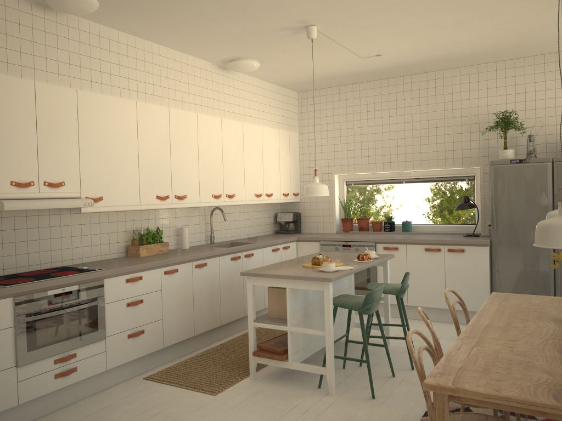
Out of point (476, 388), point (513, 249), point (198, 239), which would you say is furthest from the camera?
point (198, 239)

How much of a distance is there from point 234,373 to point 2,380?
169cm

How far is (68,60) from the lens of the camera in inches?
146

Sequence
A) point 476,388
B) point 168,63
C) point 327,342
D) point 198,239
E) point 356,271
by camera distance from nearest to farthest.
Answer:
point 476,388 → point 327,342 → point 356,271 → point 168,63 → point 198,239

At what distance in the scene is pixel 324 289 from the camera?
11.5 feet

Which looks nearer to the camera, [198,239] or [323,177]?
[198,239]

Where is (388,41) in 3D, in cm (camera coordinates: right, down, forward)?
(103, -158, 465)

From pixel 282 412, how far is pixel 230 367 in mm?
976

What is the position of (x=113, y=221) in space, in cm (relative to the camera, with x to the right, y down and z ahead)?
(-154, 13, 446)

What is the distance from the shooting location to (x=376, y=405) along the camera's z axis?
10.9 feet

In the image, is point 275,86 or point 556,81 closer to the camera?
point 556,81

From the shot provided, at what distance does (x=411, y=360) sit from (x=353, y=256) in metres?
1.07

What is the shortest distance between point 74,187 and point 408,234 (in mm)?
3961

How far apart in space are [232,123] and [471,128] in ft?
9.06

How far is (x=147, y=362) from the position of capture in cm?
412

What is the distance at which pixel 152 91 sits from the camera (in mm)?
4450

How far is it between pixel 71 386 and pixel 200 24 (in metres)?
2.98

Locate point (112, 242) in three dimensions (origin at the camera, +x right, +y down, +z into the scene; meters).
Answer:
(-1.54, 0.33, 4.44)

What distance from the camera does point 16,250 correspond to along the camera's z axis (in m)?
3.68

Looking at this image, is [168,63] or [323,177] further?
[323,177]

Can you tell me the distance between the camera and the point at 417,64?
550 centimetres

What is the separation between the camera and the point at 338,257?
4.52 m

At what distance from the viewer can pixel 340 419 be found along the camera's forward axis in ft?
10.3
